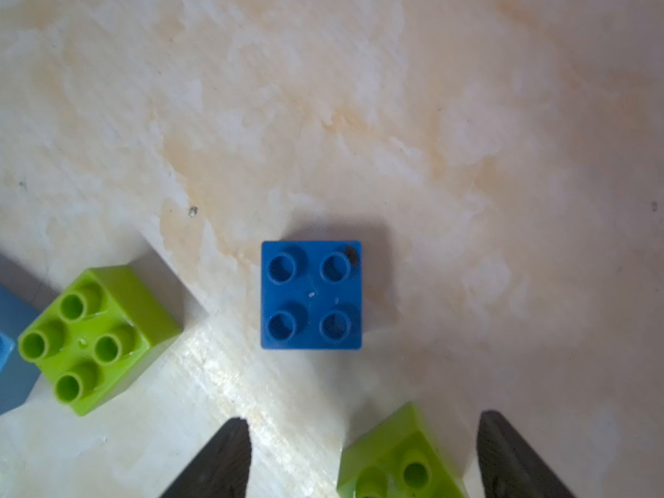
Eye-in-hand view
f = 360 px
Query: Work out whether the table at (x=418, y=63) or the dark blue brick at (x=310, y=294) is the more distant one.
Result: The table
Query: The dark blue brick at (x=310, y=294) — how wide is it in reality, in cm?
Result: Roughly 3.1 cm
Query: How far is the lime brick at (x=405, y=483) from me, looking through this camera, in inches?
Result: Roughly 4.0 in
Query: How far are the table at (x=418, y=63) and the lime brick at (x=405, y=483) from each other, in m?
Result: Roughly 0.129 m
